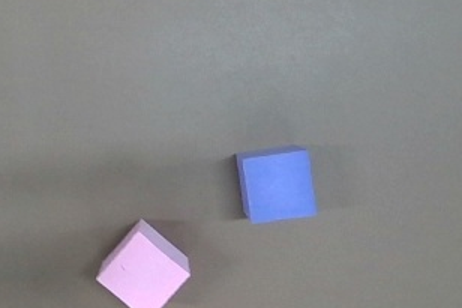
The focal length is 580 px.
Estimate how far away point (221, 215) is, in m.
0.581
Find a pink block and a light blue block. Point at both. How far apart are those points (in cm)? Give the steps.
Pink block: at (147, 269), depth ~ 52.6 cm
Light blue block: at (276, 173), depth ~ 51.7 cm
Offset in the image plane ~ 14.4 cm
Depth offset = 52.6 - 51.7 = 0.9 cm
Distance = sqrt(offset in the image plane**2 + depth offset**2) = sqrt(14.4**2 + 0.9**2) = 14.4 cm
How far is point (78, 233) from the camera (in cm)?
58.4
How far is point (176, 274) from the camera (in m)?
0.525
